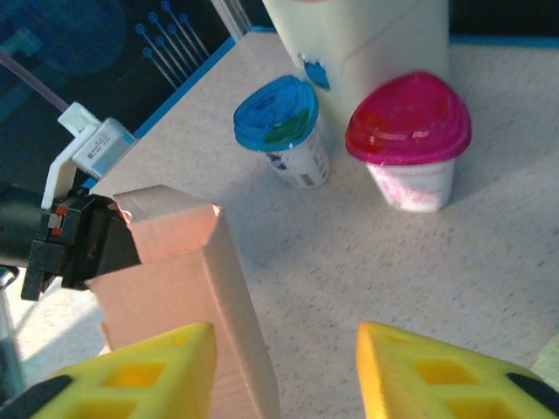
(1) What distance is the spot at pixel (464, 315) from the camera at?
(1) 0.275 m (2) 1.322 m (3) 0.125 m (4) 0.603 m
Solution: (1) 0.275 m
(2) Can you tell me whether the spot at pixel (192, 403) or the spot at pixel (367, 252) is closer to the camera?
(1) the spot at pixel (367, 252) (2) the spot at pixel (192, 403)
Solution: (2) the spot at pixel (192, 403)
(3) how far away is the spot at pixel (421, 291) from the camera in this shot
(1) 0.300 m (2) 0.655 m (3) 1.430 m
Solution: (1) 0.300 m
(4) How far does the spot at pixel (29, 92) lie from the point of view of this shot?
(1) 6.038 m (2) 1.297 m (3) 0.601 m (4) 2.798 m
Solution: (3) 0.601 m
